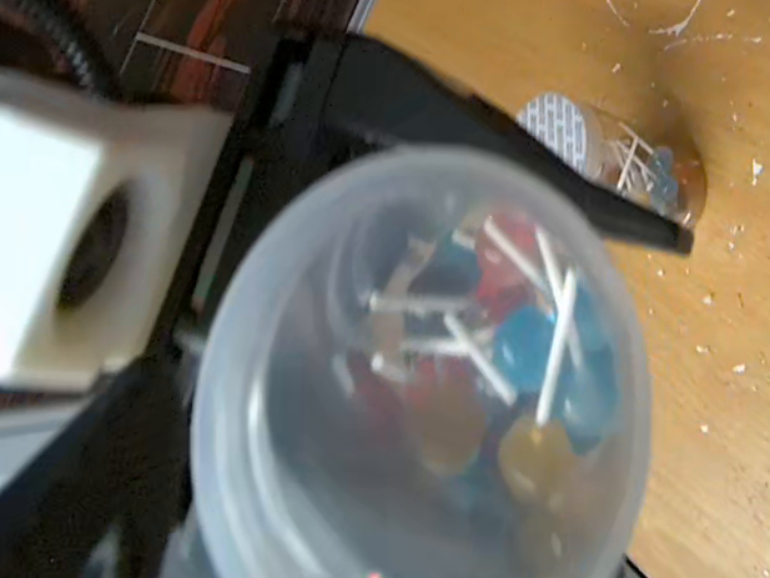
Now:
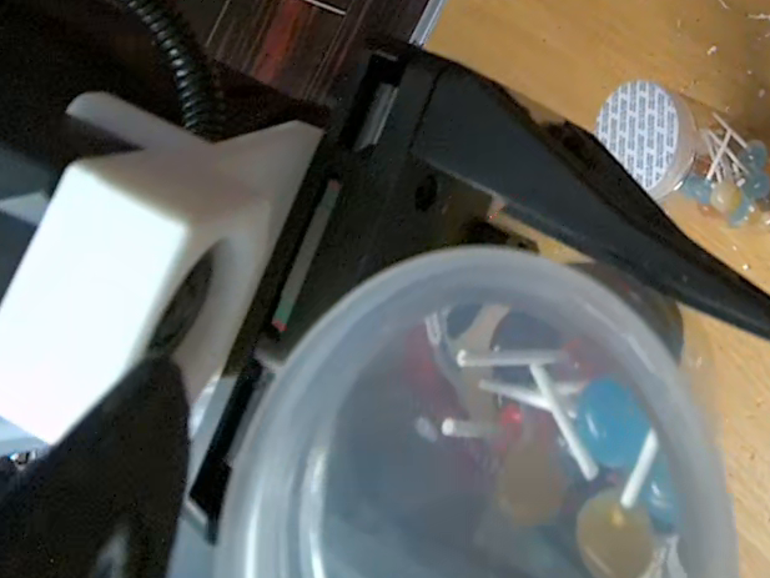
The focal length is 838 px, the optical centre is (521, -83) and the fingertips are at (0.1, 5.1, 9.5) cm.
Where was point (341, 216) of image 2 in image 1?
[256, 189]
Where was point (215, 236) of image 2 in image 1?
[129, 168]
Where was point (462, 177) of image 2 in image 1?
[374, 136]
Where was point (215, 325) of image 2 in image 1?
[133, 279]
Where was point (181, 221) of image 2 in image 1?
[95, 145]
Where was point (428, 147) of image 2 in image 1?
[339, 112]
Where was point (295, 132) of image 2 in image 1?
[206, 116]
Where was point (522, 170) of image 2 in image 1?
[433, 132]
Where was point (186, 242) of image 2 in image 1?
[101, 166]
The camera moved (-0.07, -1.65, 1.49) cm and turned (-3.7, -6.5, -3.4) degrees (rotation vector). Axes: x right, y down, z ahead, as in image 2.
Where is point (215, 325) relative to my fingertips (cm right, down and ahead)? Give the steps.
Same point in image 1: (133, 279)
Lens distortion: small
Corrected for the turn = (133, 279) rotated by (3.7, 6.5, 3.4) degrees = (233, 183)
Shift in y = 183 − 325 = -142 px
Pixels from centre = 183 − (-83) = 266 px
Depth = (focal length × move down − pixels from centre × move ahead) ÷ shift = (838 × (-1.65) − 266 × 1.49) ÷ (-142) = (-1382.7 − 396.34) ÷ (-142) = -1779.04 ÷ (-142) = 12.5 cm
Right of the camera ≈ -4.6 cm
Down from the camera ≈ 5.7 cm
Offset = (right, down, depth) − fingertips = (-4.6, 5.7, 12.5) − (0.1, 5.1, 9.5) = (-4.7, 0.6, 3.0) cm
Would closing now pinch that exact spot? no
